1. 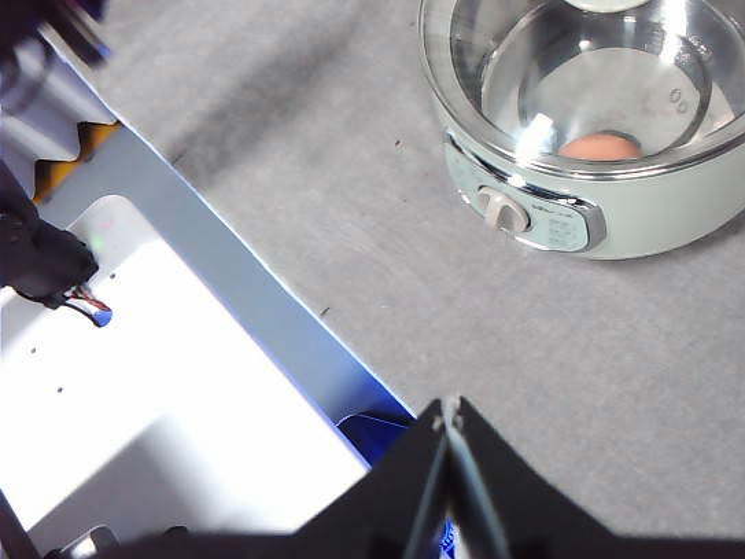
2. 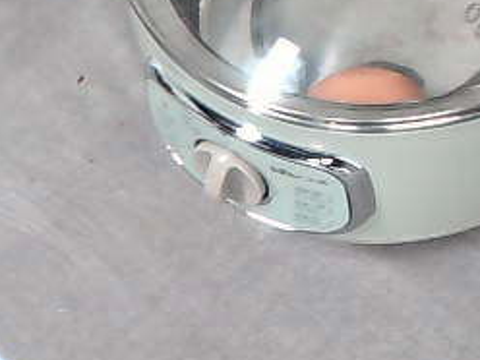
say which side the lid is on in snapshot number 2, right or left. Right
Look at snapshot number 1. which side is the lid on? Right
